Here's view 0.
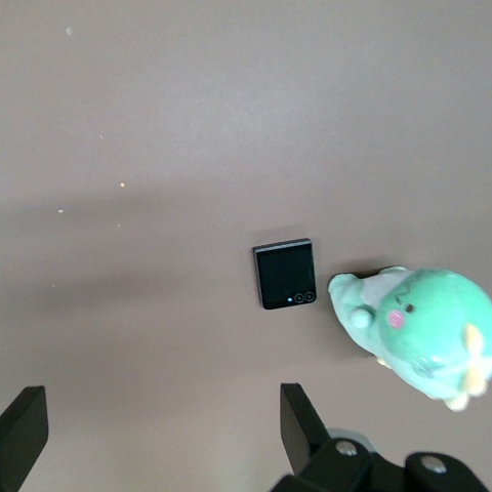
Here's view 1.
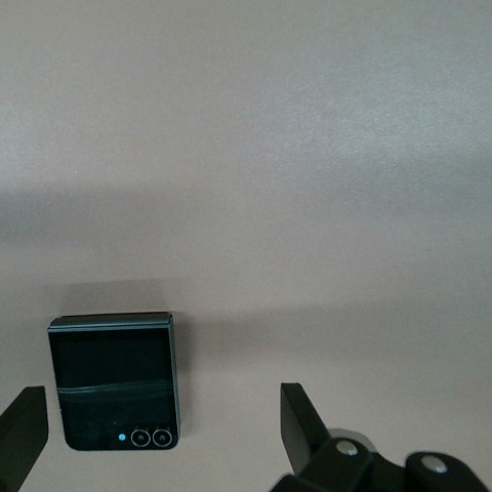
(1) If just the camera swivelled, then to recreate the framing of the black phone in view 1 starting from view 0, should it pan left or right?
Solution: right
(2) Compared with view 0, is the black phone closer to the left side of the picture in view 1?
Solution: yes
